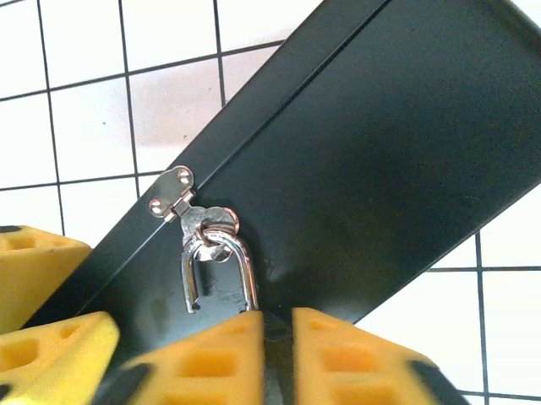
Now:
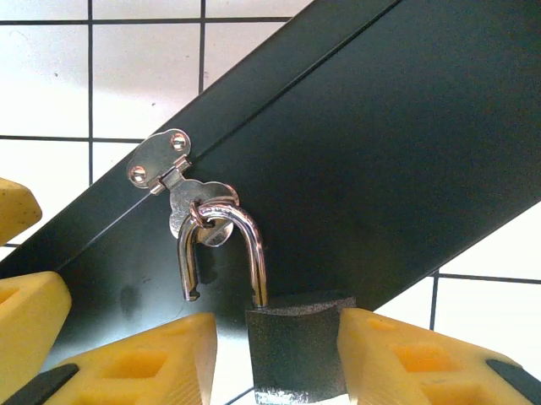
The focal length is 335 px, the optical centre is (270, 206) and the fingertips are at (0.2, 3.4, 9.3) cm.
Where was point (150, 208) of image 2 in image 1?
[167, 233]
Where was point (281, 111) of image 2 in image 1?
[270, 138]
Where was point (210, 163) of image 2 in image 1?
[212, 190]
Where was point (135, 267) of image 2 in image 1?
[161, 284]
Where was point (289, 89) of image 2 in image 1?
[277, 115]
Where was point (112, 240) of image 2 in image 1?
[140, 262]
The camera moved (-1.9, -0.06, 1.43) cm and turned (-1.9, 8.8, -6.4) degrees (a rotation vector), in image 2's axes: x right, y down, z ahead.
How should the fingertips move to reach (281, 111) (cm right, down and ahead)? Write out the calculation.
Match in image 1: (270, 138)
Lens distortion: small
Without the rotation = (270, 138) rotated by (1.9, -8.8, 6.4) degrees = (226, 123)
Disparity in x = 226 - 281 = -55 px
Pixels from centre = 226 - 270 = -44 px
Depth = (focal length * move right - pixels from centre * move ahead) / disparity = (335 * (-1.9) - (-44) * 1.43) / (-55) = (-636.5 - (-62.92)) / (-55) = -573.58 / (-55) = 10.4 cm
Right of the camera = (x - centre x) * depth / focal length = (281 - 270) * 10.4 / 335 = 0.3 cm
Down from the camera = (y - centre y) * depth / focal length = (111 - 206) * 10.4 / 335 = -2.9 cm
From the fingertips = (right, down, depth) - fingertips = (0.3, -2.9, 10.4) - (0.2, 3.4, 9.3) = (0.1, -6.3, 1.1) cm
Would closing now pinch that exact spot? no
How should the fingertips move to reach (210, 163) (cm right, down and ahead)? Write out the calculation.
Match in image 1: (212, 190)
Lens distortion: small
Without the rotation = (212, 190) rotated by (1.9, -8.8, 6.4) degrees = (160, 168)
Disparity in x = 160 - 210 = -50 px
Pixels from centre = 160 - 270 = -110 px
Depth = (focal length * move right - pixels from centre * move ahead) / disparity = (335 * (-1.9) - (-110) * 1.43) / (-50) = (-636.5 - (-157.3)) / (-50) = -479.2 / (-50) = 9.6 cm
Right of the camera = (x - centre x) * depth / focal length = (210 - 270) * 9.6 / 335 = -1.7 cm
Down from the camera = (y - centre y) * depth / focal length = (163 - 206) * 9.6 / 335 = -1.2 cm
From the fingertips = (right, down, depth) - fingertips = (-1.7, -1.2, 9.6) - (0.2, 3.4, 9.3) = (-1.9, -4.6, 0.3) cm
Would closing now pinch that exact spot? no
